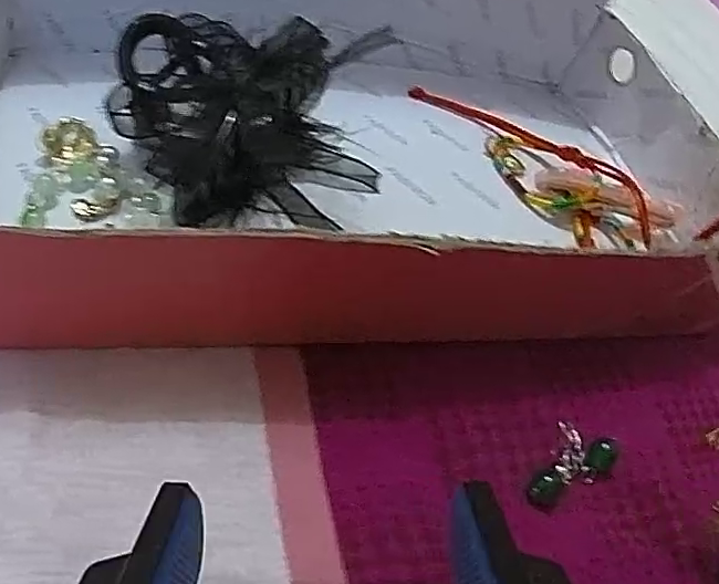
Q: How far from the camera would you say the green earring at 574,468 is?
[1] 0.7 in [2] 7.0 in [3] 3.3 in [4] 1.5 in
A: 2
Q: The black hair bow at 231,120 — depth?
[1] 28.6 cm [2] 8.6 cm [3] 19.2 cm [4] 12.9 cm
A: 3
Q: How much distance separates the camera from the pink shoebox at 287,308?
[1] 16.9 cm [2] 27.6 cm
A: 1
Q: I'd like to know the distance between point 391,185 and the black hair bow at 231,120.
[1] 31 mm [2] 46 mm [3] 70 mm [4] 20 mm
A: 3
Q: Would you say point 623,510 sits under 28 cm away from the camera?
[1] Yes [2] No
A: 1
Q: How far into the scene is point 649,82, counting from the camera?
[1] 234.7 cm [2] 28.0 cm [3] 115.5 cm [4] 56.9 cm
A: 2
